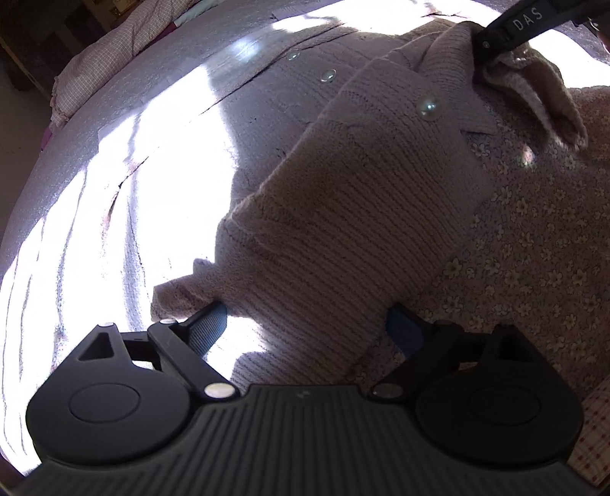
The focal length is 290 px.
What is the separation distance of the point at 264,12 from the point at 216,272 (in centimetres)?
48.9

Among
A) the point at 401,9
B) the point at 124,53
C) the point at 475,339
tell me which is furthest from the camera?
the point at 124,53

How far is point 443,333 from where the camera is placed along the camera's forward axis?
8.5cm

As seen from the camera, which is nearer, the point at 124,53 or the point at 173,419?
the point at 173,419

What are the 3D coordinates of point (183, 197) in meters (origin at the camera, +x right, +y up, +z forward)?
(-0.081, 0.029, 0.176)

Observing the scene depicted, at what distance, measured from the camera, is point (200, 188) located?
17.4 centimetres

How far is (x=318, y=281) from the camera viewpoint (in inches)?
4.53

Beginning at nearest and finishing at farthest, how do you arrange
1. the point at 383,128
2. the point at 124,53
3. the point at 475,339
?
the point at 475,339 < the point at 383,128 < the point at 124,53

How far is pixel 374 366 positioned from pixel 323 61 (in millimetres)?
220

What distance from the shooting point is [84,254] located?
0.632 ft

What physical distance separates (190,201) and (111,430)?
0.152 metres

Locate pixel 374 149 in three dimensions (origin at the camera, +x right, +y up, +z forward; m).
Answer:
(0.029, 0.038, 0.112)

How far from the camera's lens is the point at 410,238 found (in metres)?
0.118

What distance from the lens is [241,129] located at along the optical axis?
18.7 centimetres

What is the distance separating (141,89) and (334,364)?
49.2 centimetres

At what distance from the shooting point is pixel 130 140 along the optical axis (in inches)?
9.98

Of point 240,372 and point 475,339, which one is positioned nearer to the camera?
point 475,339

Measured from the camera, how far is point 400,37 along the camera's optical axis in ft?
0.633

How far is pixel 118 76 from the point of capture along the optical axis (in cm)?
62.0

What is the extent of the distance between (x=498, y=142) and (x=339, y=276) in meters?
0.130

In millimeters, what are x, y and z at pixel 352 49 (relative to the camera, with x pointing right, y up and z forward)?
(40, 160, 199)

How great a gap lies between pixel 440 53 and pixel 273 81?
13.2cm

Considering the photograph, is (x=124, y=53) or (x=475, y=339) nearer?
(x=475, y=339)
